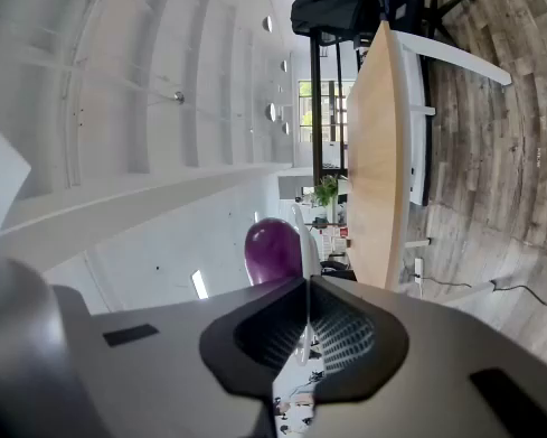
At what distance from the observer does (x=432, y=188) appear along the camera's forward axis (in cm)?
94.1

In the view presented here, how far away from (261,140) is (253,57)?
3269 millimetres

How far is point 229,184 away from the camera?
2.229 metres

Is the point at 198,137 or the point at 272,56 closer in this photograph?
the point at 198,137

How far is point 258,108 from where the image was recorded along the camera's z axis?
576.4 centimetres

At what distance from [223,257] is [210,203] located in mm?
1506

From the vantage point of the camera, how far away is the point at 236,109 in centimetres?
461.9

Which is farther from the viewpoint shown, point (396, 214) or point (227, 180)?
point (227, 180)

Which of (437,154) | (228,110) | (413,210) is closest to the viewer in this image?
(437,154)

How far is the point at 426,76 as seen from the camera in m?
0.676

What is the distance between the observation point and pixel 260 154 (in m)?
6.324

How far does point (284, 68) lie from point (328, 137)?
3577 mm

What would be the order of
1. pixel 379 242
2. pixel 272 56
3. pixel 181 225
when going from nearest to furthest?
pixel 379 242 → pixel 181 225 → pixel 272 56

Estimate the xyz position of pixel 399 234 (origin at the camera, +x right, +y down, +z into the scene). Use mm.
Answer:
(376, 59, 425)

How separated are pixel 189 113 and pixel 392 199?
3973mm

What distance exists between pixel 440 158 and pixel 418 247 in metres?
0.801

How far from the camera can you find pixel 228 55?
3.628 meters

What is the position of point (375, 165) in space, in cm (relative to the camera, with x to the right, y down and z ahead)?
(37.9, -19.7, 53.7)

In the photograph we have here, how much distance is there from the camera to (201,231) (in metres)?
3.770

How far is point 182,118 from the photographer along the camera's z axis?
2898 mm

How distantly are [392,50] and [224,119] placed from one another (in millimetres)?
4850

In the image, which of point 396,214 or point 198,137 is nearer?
point 396,214

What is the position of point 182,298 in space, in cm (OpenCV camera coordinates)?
(-175.5, 153.0, 308.0)
